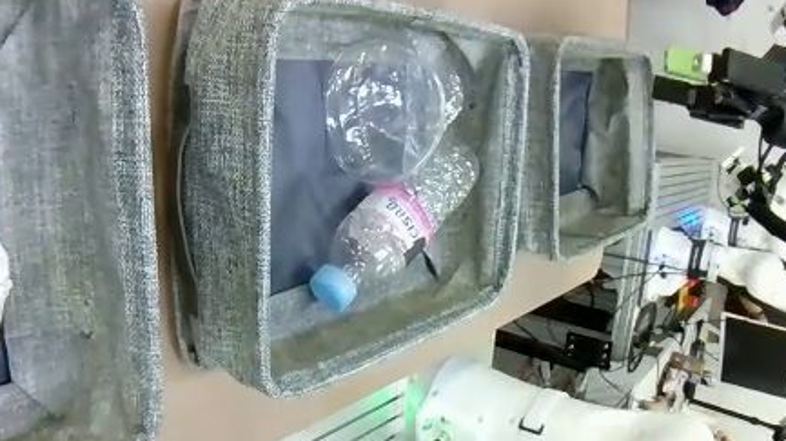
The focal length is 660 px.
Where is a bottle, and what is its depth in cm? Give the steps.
Pixel: (389, 229)
Edges: (366, 197), (420, 251)
Size in pixels = √((420 − 366)² + (251 − 197)²) = 76 px
Real size ≈ 5.4 cm
Distance from the camera = focal length × real size ÷ size in pixels = 660 × 5.4 ÷ 76 = 46.9 cm
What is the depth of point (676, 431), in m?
0.765
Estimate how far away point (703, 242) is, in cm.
163.6
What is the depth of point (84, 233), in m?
0.293
